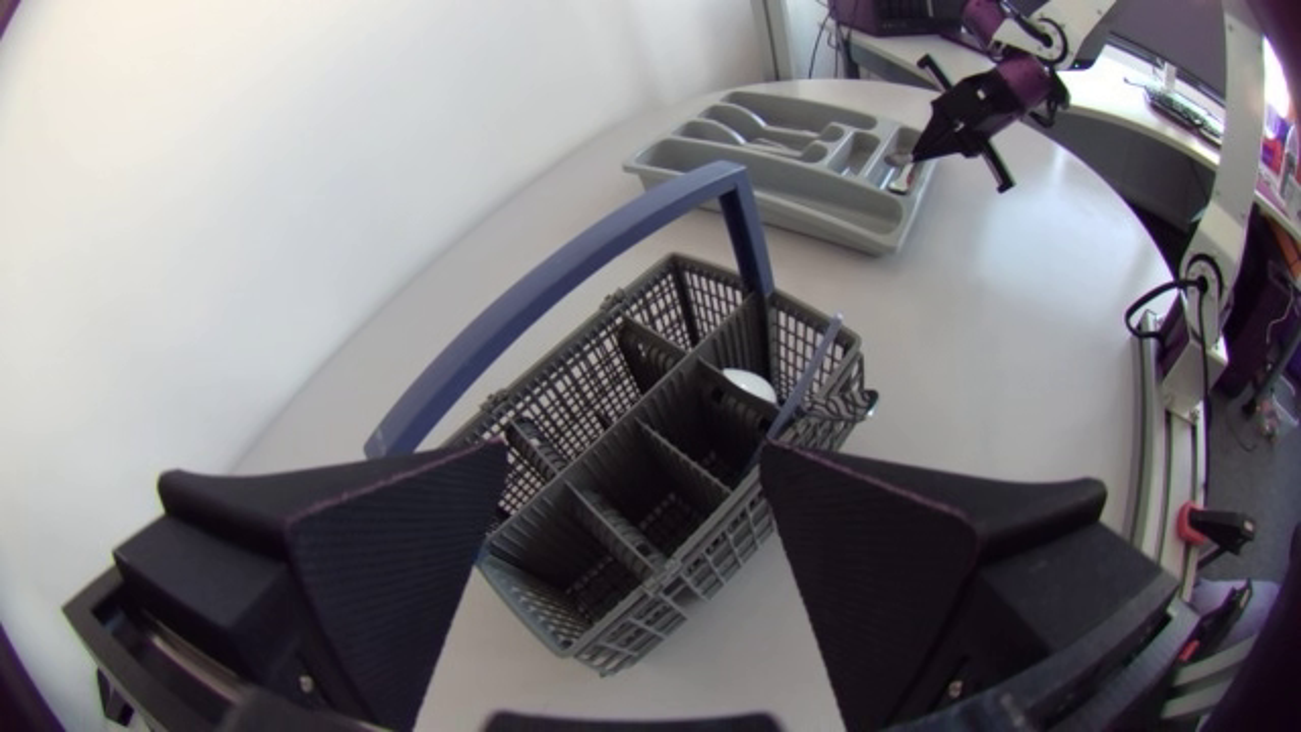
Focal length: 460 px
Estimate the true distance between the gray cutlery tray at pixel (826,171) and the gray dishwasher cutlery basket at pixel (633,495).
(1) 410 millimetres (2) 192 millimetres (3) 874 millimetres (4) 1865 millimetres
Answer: 1
